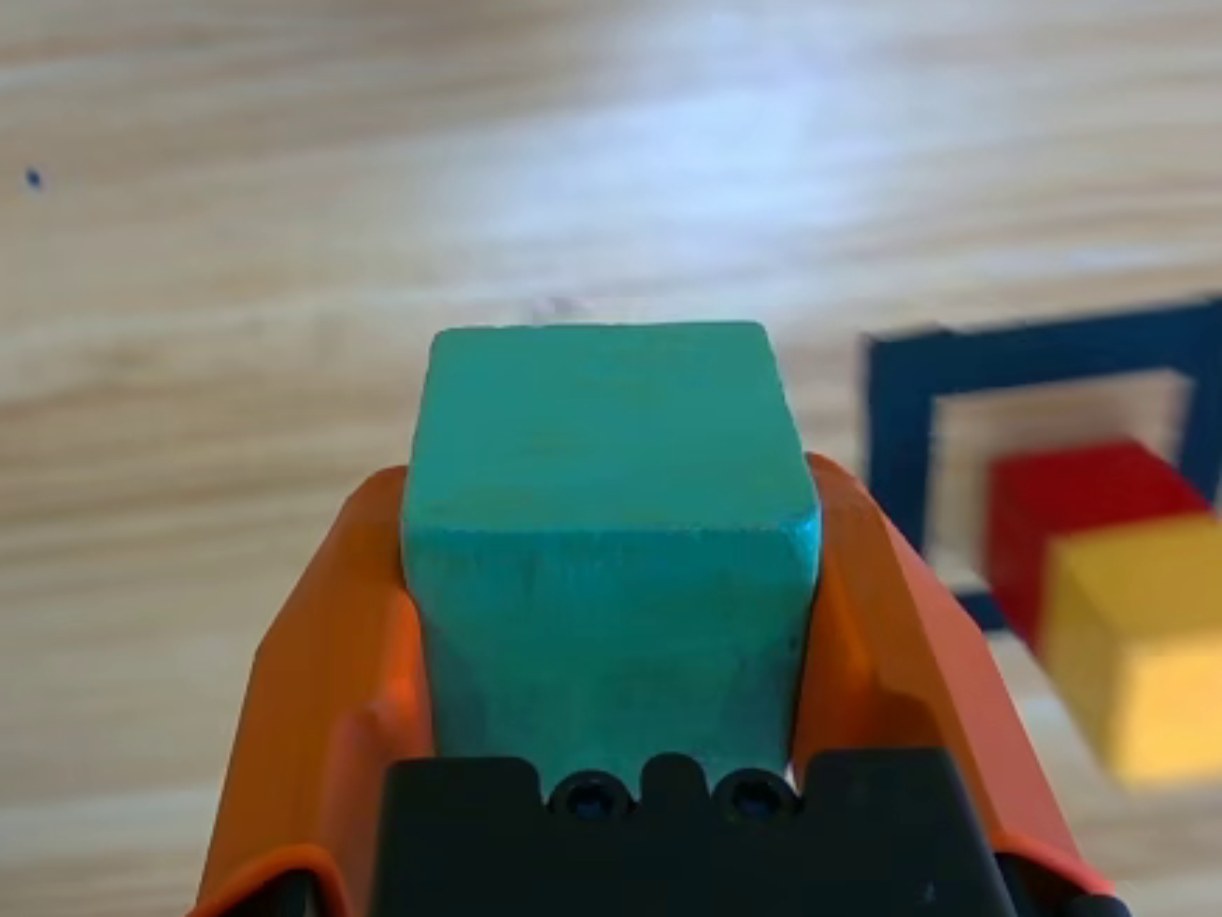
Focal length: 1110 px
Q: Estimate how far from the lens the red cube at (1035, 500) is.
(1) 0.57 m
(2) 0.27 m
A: (2)
